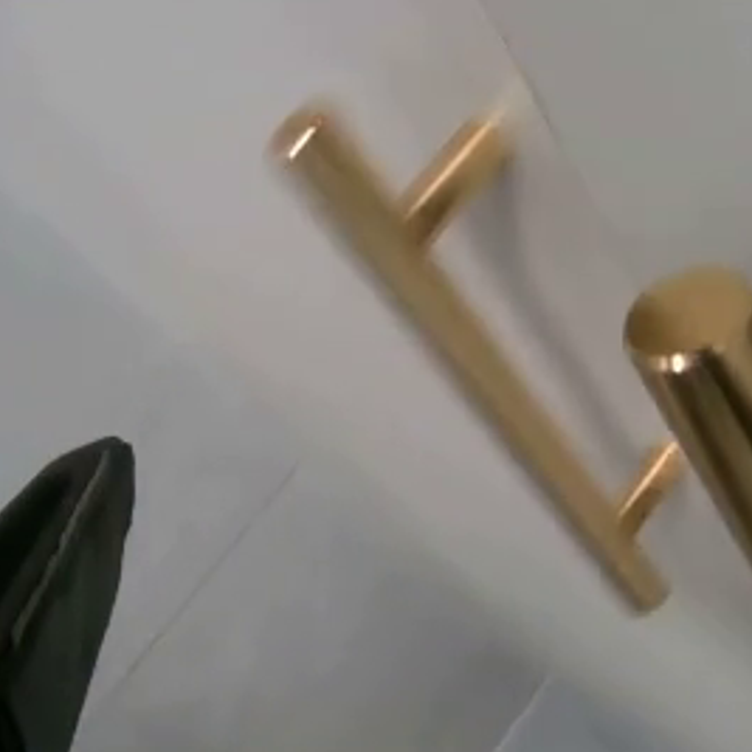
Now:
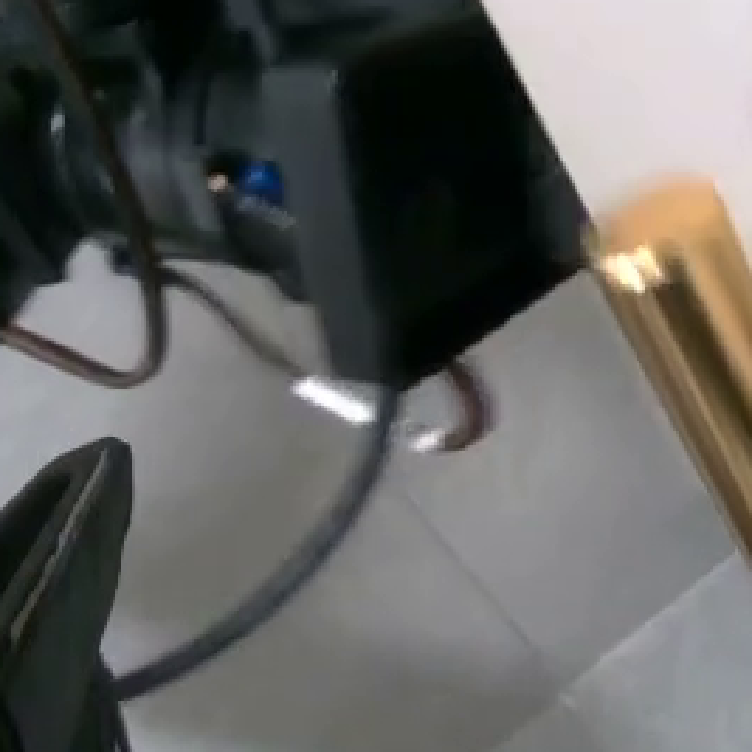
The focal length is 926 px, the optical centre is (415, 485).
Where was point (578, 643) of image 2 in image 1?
out of view
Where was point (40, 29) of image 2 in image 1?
out of view
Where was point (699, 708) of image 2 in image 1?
out of view
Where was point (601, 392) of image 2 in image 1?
[364, 587]
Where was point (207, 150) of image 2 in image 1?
out of view
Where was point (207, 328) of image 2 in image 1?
out of view
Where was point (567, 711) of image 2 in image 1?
out of view
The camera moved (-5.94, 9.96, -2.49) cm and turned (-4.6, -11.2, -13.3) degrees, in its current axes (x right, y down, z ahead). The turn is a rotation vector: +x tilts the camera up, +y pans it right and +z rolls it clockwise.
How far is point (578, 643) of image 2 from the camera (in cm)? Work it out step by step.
Same point in image 1: out of view, so can't triangulate
Estimated depth ≈ 85.8 cm
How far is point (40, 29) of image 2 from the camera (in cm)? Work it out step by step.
Same point in image 1: out of view, so can't triangulate
Estimated depth ≈ 18.4 cm
